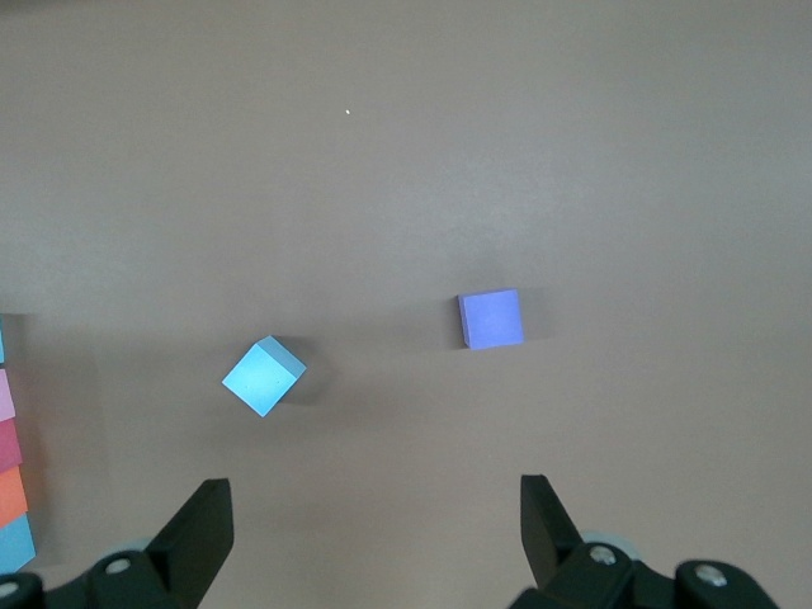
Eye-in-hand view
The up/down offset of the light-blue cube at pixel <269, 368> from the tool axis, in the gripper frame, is 52 mm down.
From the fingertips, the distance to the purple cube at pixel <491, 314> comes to 387 mm.
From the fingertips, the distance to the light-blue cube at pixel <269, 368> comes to 403 mm.
